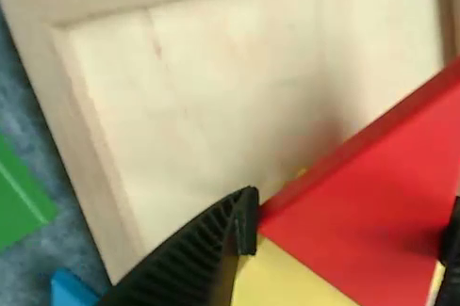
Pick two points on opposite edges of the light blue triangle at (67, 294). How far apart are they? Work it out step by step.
Physical size: about 1.2 cm
Edge pixels: (51, 294), (95, 294)
Size in pixels = 95 - 51 = 44 px
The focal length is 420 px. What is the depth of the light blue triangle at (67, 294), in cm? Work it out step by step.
Distance from the camera = focal length * physical size / size in pixels = 420 * 1.2 / 44 = 11.5 cm
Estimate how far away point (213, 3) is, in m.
0.109
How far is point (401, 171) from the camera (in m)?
0.096
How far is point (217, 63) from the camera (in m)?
0.115
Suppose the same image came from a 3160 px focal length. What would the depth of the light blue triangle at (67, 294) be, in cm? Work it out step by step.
Distance from the camera = focal length * physical size / size in pixels = 3160 * 1.2 / 44 = 86.2 cm
